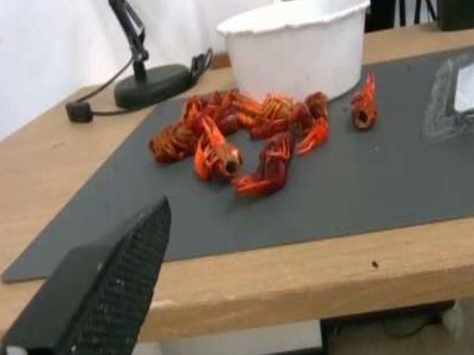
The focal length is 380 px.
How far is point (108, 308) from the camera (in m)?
0.085
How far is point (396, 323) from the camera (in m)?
1.280
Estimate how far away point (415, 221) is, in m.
0.290
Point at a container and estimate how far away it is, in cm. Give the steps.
Pixel: (297, 48)
Endpoints: (230, 58), (362, 42)
Size in pixels = √((362 - 230)² + (58 - 42)²) = 133 px
True size ≈ 18.4 cm
Distance = focal length · true size / size in pixels = 380 · 18.4 / 133 = 52.6 cm
